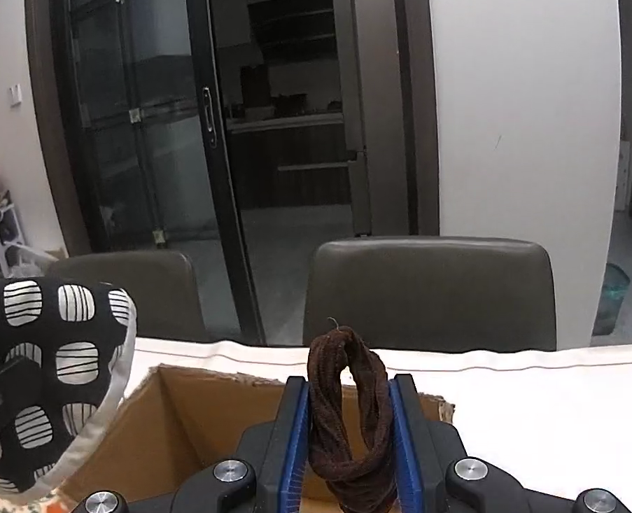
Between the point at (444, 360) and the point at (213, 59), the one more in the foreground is the point at (444, 360).
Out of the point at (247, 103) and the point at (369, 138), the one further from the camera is the point at (247, 103).
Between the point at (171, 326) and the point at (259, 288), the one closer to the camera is the point at (171, 326).
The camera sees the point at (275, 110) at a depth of 11.2 feet.
